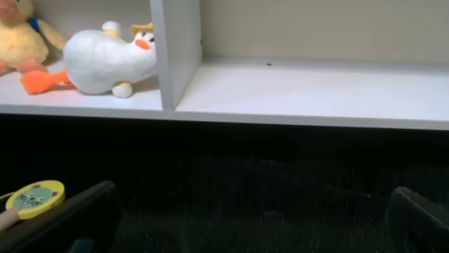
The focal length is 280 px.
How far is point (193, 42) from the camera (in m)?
0.397
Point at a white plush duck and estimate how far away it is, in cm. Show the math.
Location: (109, 64)
Edges: (87, 92), (90, 30)
Size in pixels = sqrt((90 - 87)**2 + (92 - 30)**2) = 62 px
Real size ~ 7.4 cm
Depth = focal length * real size / size in pixels = 280 * 7.4 / 62 = 33.4 cm
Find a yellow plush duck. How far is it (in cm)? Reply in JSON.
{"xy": [19, 51], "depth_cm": 37.9}
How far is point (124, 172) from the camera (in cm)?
35.9
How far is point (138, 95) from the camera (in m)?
0.342
